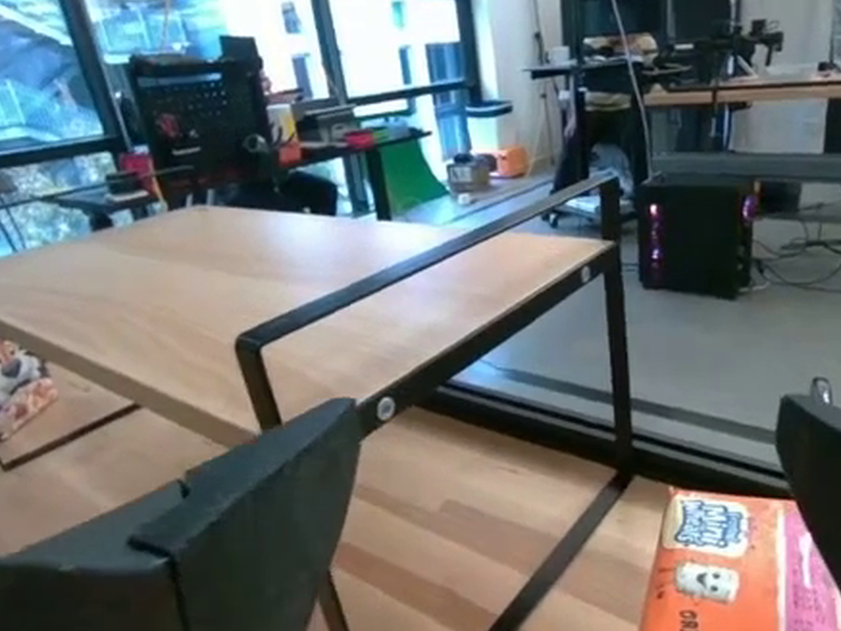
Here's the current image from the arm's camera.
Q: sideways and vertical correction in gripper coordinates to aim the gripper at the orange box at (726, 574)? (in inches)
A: The sideways and vertical offset from the gripper's axis to the orange box at (726, 574) is 1.5in to the right and 2.1in down.
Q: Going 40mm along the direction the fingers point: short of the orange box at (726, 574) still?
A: nope
